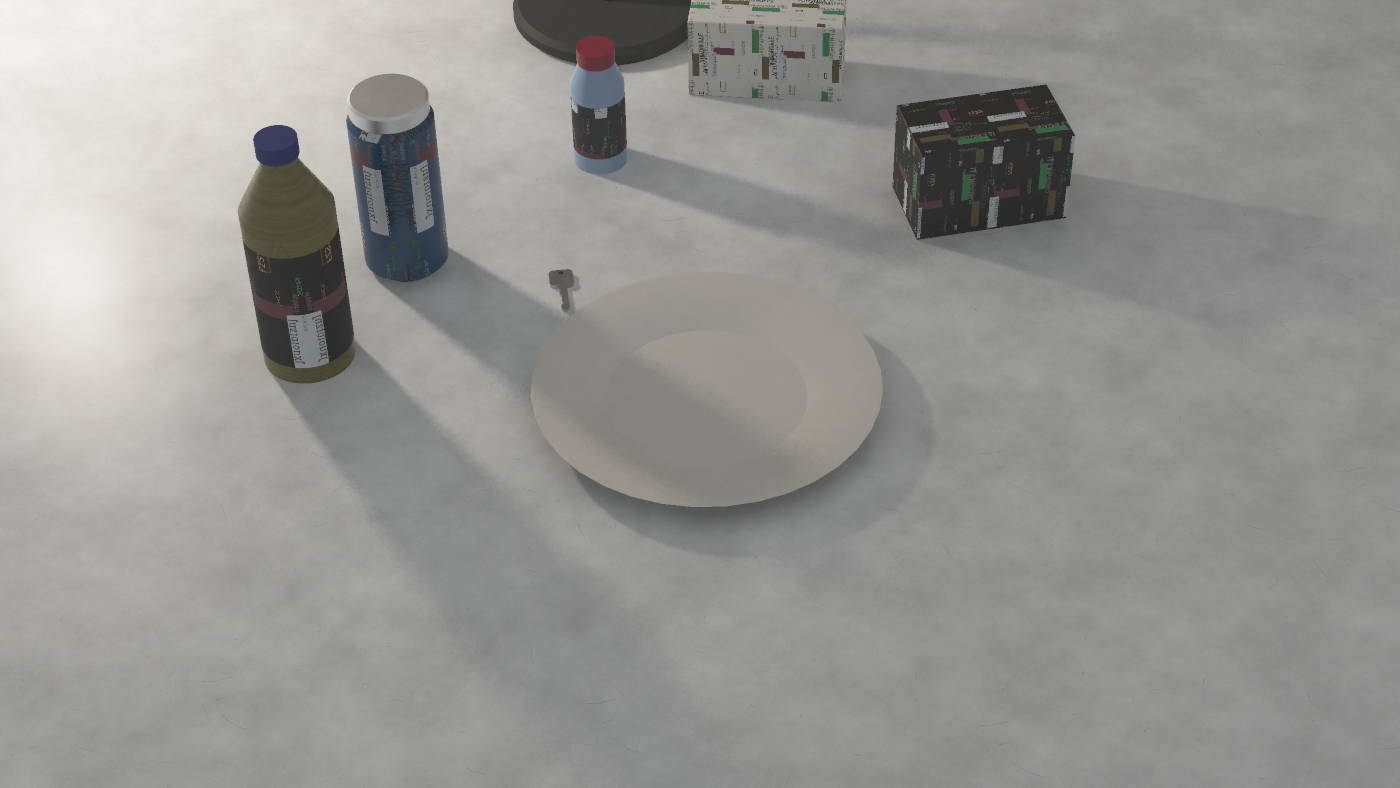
* **range the box at pixel column 767, row 49 to the jar at pixel column 397, row 177:** 1.2 ft
* **range pixel column 130, row 110 to the plate at pixel column 706, row 389:** 2.0 ft
* **range pixel column 1192, row 449 to the key at pixel column 562, row 284:** 1.6 ft
* **range pixel column 217, row 718 to pixel column 1104, row 65:** 3.1 ft
